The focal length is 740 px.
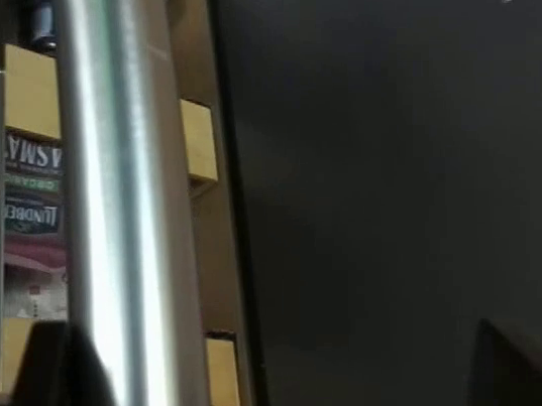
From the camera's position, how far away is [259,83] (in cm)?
91.6

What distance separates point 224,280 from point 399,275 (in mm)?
232

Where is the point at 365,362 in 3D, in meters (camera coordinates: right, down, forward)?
(0.088, 0.152, 0.720)

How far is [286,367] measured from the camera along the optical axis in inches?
30.72

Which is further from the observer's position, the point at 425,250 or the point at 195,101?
the point at 195,101

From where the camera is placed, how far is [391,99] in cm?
77.9

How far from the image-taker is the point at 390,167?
2.485 feet

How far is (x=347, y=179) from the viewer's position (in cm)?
78.8

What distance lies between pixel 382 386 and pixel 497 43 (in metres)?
0.322

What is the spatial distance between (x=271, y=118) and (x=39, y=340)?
0.764m

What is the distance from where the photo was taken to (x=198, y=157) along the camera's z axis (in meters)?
0.910

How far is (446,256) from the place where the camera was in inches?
27.28

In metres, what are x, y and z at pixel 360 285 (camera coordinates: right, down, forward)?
(0.085, 0.082, 0.746)

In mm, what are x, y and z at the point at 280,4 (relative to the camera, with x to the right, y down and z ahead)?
(7, -237, 928)

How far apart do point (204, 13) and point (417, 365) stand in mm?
573

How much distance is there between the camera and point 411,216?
28.65 inches

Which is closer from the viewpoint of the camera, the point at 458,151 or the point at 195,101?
the point at 458,151

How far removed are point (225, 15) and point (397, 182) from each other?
381 mm

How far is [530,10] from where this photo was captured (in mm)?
704

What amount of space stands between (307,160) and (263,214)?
79 mm
